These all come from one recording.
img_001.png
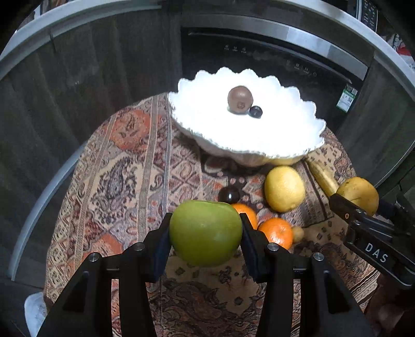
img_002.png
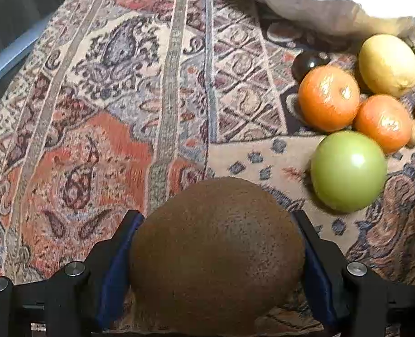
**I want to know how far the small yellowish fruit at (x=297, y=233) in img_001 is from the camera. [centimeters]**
16.7 cm.

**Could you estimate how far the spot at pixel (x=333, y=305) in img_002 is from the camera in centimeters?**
6.4 cm.

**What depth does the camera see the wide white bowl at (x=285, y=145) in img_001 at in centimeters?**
26.0 cm.

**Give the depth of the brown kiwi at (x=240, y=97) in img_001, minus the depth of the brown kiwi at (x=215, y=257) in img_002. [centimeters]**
19.4 cm.

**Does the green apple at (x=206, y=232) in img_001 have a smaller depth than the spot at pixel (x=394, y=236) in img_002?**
Yep.

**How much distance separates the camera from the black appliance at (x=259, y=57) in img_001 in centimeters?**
35.0 cm.

